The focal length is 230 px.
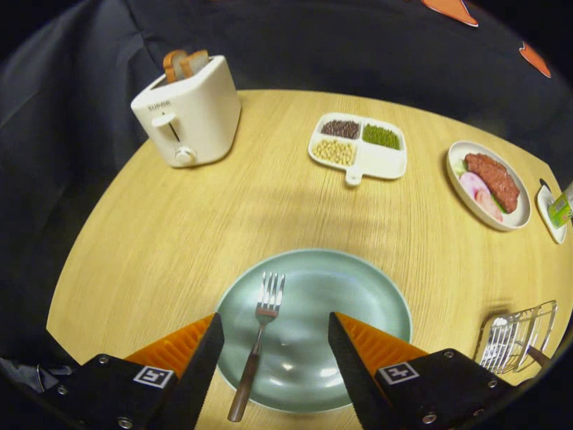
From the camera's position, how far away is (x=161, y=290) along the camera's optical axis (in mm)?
263

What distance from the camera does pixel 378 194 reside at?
324 millimetres

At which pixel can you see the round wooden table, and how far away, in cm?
(170,230), 31.7 cm

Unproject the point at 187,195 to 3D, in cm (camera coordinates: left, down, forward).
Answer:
(16.3, -3.8, 35.5)

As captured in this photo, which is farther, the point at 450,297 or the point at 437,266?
the point at 437,266

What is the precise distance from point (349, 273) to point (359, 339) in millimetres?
143

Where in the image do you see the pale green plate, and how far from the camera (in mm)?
(366, 293), 230 mm

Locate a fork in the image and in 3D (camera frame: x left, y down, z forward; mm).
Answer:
[257, 346], at (29, 159, 205)

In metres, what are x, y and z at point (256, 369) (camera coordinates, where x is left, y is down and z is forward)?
(0.027, 0.178, 0.181)

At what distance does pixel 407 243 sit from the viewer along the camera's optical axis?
27.2 centimetres

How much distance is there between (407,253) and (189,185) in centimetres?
35.3

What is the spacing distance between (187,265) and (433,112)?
740 millimetres

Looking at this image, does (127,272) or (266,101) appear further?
(266,101)

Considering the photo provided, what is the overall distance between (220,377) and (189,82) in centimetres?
43.8

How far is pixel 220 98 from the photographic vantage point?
0.324 meters

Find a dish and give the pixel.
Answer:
(558,234)

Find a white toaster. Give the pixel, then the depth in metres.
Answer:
[187,113], 0.280 metres

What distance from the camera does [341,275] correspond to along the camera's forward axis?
0.804 feet

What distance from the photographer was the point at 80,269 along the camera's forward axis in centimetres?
28.5

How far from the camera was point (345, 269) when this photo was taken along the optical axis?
245 millimetres

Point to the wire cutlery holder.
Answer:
(516, 335)

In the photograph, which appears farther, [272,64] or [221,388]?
[272,64]

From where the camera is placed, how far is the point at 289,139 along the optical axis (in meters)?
0.414
